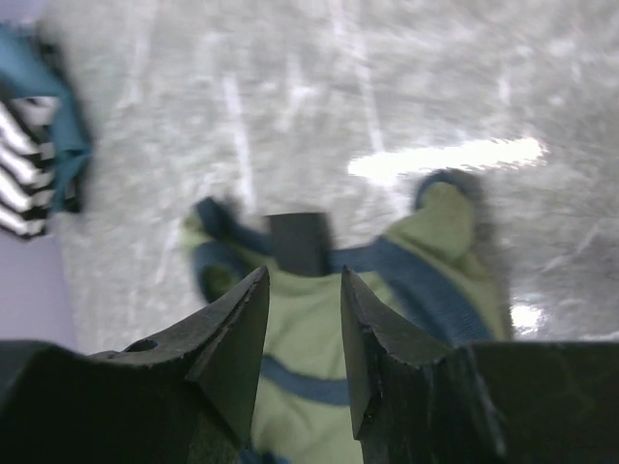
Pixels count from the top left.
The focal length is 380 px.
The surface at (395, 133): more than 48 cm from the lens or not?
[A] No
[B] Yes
[A]
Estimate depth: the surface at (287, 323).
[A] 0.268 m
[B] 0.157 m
[A]
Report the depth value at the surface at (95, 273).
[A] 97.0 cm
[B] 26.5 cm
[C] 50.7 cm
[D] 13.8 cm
[C]
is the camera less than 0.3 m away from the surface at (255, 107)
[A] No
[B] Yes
[B]
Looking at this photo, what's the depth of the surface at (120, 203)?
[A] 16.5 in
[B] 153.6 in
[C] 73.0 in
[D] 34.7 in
[A]
